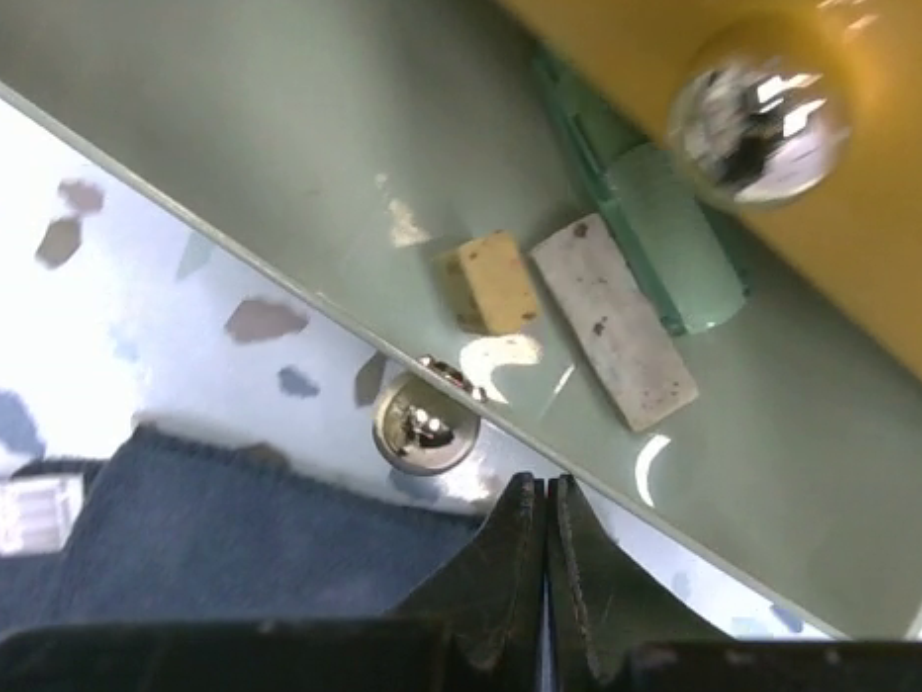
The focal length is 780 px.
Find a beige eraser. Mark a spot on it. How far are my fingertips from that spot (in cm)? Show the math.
Where the fingertips would meet: at (544, 493), depth ~ 14.9 cm
Beige eraser: at (489, 289), depth ~ 17.4 cm
Ahead = object depth - fingertip depth = 17.4 - 14.9 = 2.5 cm
Right of the fingertips ~ -1.2 cm
Down from the fingertips ~ -4.2 cm
Straight-line distance = sqrt(ahead**2 + right**2 + down**2) = sqrt(2.5**2 + (-1.2)**2 + (-4.2)**2) = 5.0 cm
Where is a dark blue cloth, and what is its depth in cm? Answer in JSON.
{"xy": [190, 530], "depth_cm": 20.0}
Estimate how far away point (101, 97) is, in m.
0.163
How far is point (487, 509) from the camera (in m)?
0.233
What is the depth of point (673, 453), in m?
0.194
